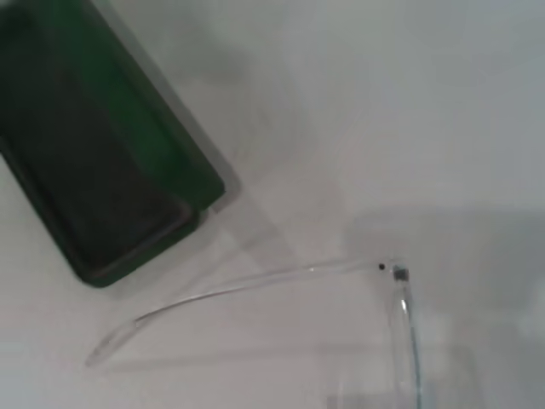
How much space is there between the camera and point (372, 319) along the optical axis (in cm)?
24.9

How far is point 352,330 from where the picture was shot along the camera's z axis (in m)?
0.247

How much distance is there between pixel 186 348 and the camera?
0.239m

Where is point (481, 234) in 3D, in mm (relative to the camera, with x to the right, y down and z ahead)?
(104, 15, 267)

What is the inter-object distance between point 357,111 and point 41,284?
7.27 inches

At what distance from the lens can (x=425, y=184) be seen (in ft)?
0.902

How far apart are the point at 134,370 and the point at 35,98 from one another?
0.145m

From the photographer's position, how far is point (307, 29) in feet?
1.003

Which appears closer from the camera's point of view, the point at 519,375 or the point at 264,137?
the point at 519,375

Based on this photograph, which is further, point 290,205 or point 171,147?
point 290,205

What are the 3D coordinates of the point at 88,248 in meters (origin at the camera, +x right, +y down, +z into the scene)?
(-0.090, 0.020, 0.245)

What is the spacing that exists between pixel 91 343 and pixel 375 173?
16.4 centimetres

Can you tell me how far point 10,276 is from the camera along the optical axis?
24.5 cm

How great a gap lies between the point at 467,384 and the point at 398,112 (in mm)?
145

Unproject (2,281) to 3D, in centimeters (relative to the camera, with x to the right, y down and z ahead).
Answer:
(-13.0, 3.6, 24.4)

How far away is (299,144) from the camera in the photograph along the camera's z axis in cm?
27.9

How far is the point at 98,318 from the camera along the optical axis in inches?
9.51

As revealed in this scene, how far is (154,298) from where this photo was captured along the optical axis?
0.807 ft

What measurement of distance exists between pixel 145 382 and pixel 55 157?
117 mm

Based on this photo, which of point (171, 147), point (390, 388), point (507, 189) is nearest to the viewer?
point (171, 147)

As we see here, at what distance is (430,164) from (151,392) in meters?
0.181

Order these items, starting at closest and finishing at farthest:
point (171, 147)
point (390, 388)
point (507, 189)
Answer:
1. point (171, 147)
2. point (390, 388)
3. point (507, 189)
